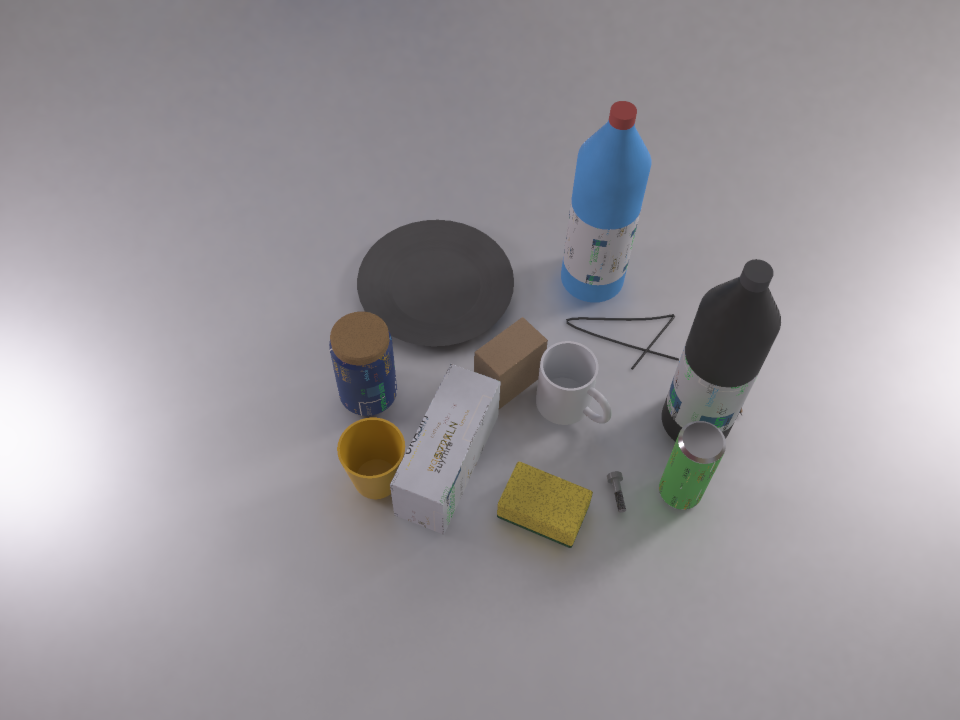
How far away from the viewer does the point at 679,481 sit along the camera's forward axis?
113.4 cm

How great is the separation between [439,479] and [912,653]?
0.563 meters

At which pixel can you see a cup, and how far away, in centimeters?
[371,455], 120.9 centimeters

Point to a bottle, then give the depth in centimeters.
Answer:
(605, 207), 118.7 centimeters

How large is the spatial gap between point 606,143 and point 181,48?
2.713 feet

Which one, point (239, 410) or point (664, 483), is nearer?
point (664, 483)

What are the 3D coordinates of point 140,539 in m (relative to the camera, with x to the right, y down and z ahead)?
(-0.398, 0.210, 1.161)

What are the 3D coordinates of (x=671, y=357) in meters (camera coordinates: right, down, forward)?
(0.252, -0.003, 1.304)

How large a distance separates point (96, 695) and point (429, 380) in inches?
20.81

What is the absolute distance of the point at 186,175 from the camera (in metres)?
1.462

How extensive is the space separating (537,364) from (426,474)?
22.5 cm

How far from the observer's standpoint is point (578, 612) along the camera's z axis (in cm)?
112.4

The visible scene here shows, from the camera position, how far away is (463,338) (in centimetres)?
129.8

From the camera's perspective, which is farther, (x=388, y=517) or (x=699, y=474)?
(x=388, y=517)

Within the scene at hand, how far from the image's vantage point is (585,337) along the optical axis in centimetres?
132.2

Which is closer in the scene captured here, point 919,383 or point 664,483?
point 664,483

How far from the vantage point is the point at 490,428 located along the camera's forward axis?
4.035 ft

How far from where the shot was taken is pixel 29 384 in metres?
1.269

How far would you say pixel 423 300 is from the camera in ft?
4.411
